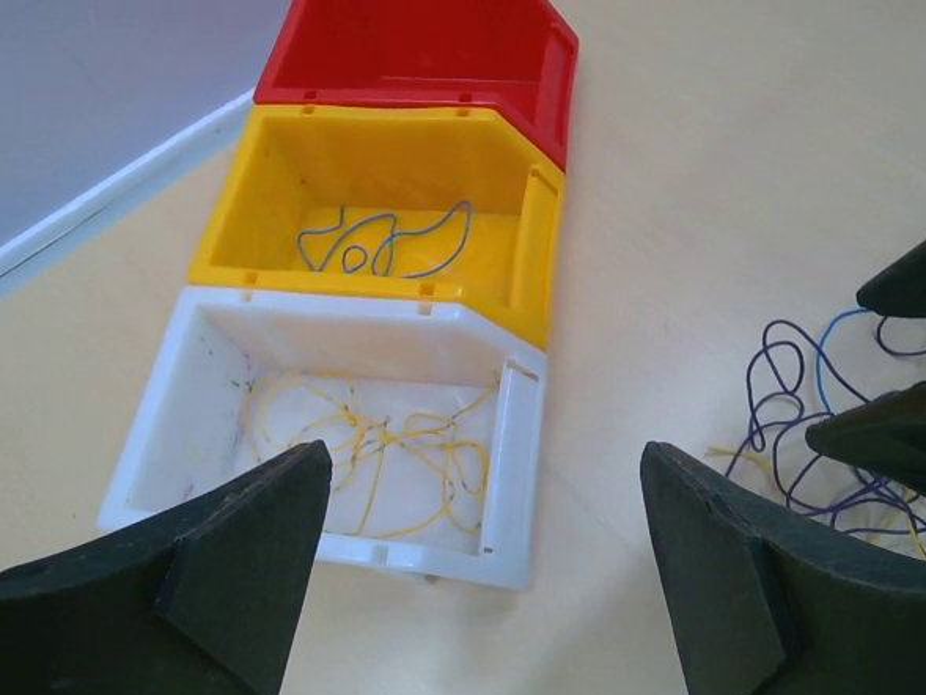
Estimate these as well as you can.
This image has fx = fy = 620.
How far is the yellow bin at <428, 203> in front of your fingers, counting only the direction they point? (Unit: centimeters)
Answer:
25.2 cm
How far should you strafe to line up with the yellow bin at <428, 203>? (Unit: centimeters)
Answer:
4.3 cm to the left
Are my finger tips less than 30 cm off from the white bin at <253, 365>?
Answer:
yes
